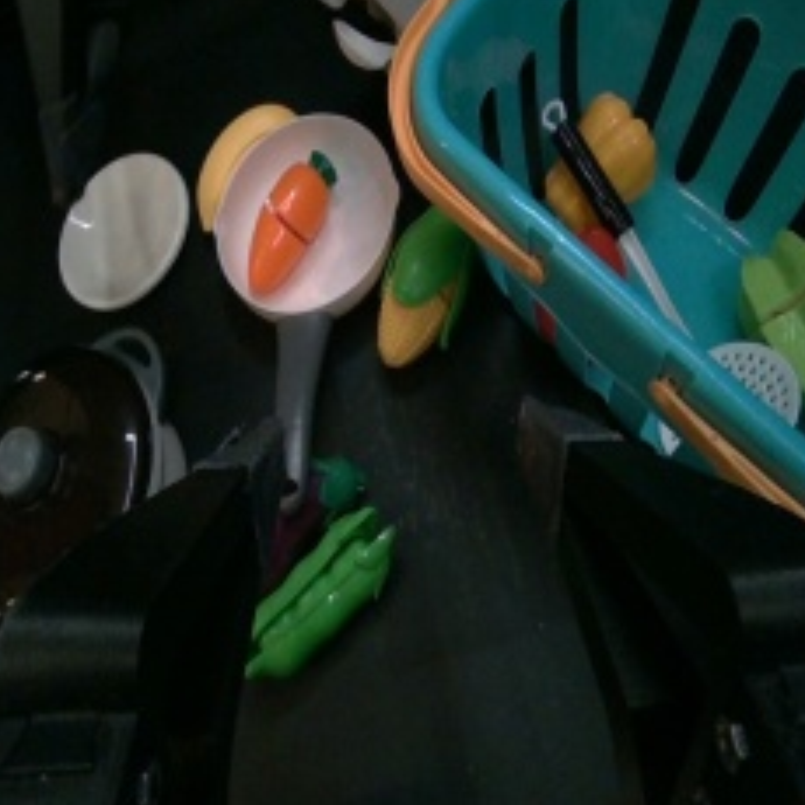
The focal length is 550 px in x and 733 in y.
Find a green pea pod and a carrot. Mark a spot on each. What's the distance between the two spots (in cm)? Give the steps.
Green pea pod: pixel (320, 572), depth: about 28.2 cm
Carrot: pixel (292, 204), depth: about 35.2 cm
Gap across the image: about 15.9 cm
Depth gap = 35.2 - 28.2 = 7.0 cm
Distance = sqrt(gap across the image^2 + depth gap^2) = sqrt(15.9^2 + 7.0^2) = 17.4 cm
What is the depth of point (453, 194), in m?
0.220
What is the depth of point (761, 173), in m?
0.292
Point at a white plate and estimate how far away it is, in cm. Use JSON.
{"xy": [124, 232], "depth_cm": 40.8}
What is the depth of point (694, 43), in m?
0.290
